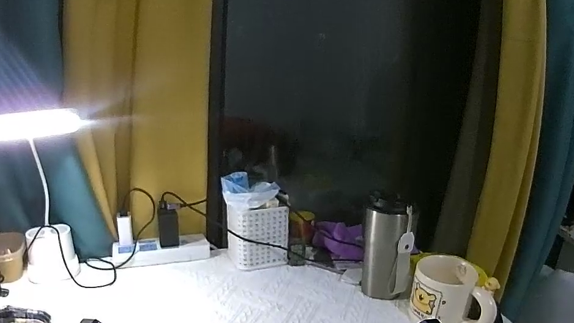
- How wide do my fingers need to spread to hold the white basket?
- 11.1 centimeters or so.
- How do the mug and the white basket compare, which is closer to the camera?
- Looks like the mug.
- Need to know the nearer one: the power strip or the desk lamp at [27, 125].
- The desk lamp, it seems.
